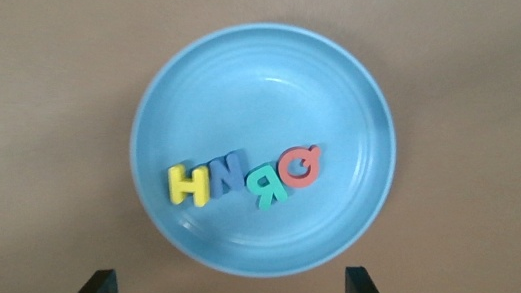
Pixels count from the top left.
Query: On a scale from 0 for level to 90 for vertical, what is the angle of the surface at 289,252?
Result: 28°.
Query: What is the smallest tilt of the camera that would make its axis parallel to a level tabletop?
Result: 74°.
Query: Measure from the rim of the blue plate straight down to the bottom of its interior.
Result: 2.1 cm.
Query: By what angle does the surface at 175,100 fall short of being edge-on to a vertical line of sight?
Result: 67°.
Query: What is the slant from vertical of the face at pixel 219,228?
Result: 77°.
